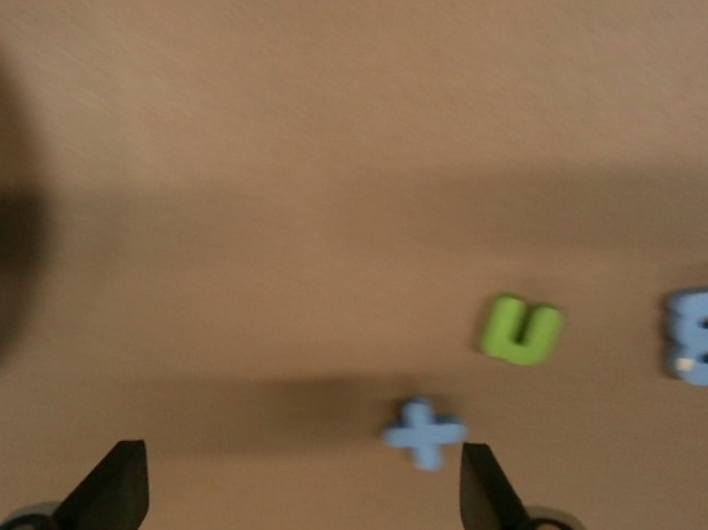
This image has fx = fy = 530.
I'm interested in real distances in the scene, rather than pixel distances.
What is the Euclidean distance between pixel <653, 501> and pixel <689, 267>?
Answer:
roughly 0.100 meters
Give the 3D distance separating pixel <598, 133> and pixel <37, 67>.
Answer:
roughly 0.201 meters
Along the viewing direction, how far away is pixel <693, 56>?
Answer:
roughly 0.184 meters
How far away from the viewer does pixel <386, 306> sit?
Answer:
roughly 0.205 meters
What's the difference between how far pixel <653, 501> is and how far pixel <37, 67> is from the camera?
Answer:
roughly 0.035 meters
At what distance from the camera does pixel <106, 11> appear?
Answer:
roughly 0.183 meters
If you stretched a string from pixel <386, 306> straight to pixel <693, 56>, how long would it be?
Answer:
roughly 0.136 meters
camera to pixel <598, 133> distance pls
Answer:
roughly 0.190 meters
